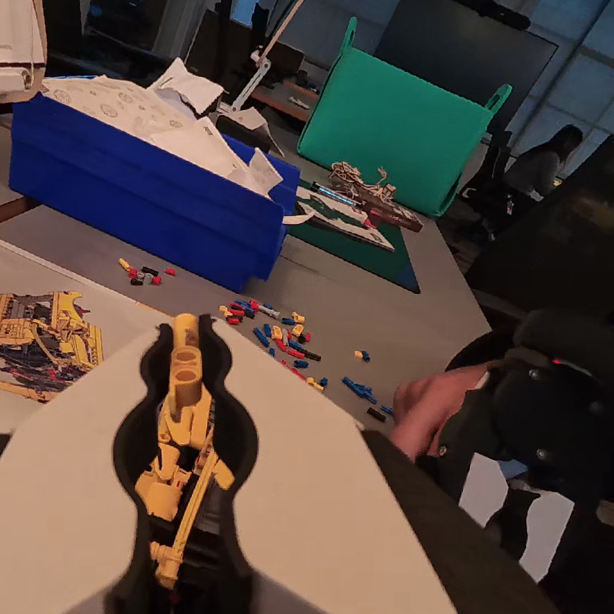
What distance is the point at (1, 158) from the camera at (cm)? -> About 61 centimeters.
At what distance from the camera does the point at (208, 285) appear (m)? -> About 0.56 meters.
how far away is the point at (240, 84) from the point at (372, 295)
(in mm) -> About 2807 millimeters.
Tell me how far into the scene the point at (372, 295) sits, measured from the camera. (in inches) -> About 30 inches.
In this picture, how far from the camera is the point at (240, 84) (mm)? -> About 3262 millimeters.
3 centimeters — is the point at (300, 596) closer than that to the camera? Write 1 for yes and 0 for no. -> 0
